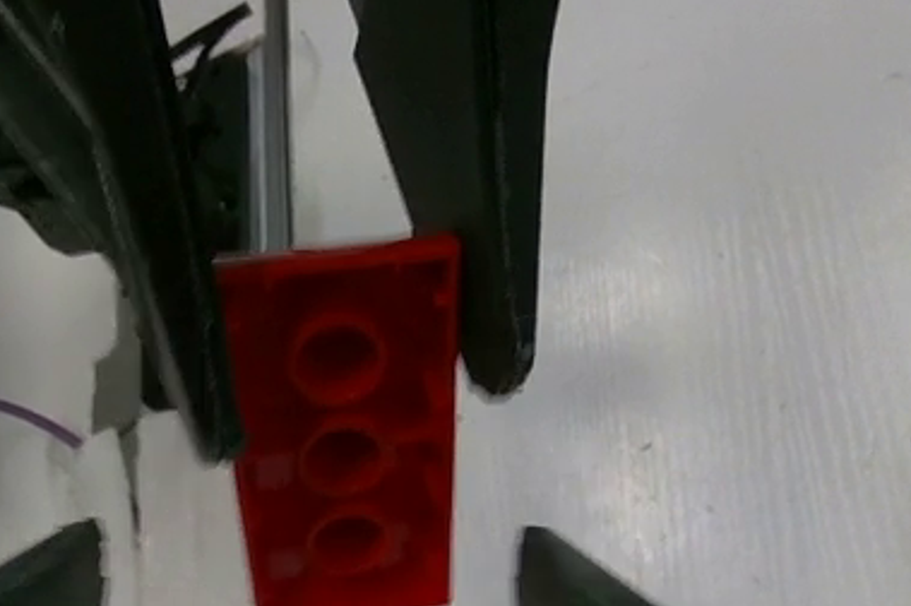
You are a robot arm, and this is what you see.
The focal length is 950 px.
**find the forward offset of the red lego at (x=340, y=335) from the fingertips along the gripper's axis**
5 mm

